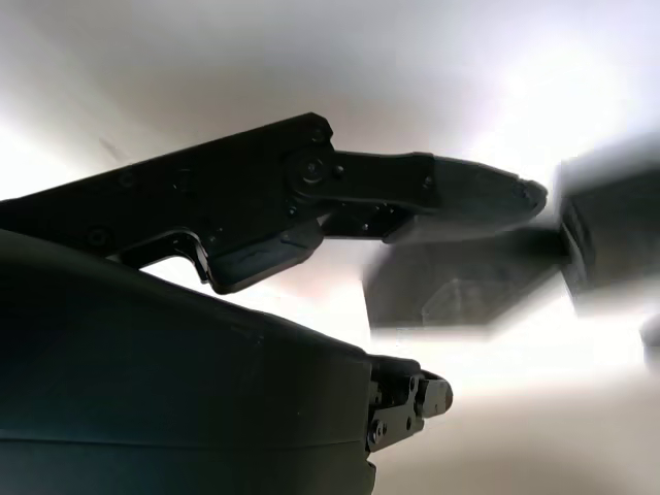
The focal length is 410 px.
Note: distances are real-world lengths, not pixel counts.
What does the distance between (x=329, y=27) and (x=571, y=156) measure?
13.1cm

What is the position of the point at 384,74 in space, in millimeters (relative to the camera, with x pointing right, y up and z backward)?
(16, 61, -143)

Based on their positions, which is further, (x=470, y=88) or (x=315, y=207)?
(x=470, y=88)

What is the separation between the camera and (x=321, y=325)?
0.320 m

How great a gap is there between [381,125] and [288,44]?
1.86 inches

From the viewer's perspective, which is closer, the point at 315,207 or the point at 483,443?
the point at 315,207

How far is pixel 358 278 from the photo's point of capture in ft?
0.866

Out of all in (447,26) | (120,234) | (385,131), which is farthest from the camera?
(385,131)

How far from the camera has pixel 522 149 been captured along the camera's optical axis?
7.12 inches

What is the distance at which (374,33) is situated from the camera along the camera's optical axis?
13.0cm

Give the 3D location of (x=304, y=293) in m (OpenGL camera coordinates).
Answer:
(-0.023, -0.030, -0.272)

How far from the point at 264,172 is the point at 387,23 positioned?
7.7 cm

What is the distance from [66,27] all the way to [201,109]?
0.143 feet

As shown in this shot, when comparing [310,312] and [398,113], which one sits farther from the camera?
[310,312]

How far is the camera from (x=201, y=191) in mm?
79

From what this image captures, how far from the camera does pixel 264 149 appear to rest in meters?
0.087

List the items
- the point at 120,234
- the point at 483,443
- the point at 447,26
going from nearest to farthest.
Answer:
the point at 120,234 → the point at 447,26 → the point at 483,443

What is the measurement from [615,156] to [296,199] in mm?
180

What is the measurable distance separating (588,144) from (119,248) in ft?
0.643

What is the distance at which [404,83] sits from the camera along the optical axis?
0.479 ft

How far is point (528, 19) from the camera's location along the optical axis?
134 mm

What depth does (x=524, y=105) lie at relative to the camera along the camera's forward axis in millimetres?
162

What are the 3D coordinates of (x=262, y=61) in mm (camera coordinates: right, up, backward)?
(-25, 62, -133)
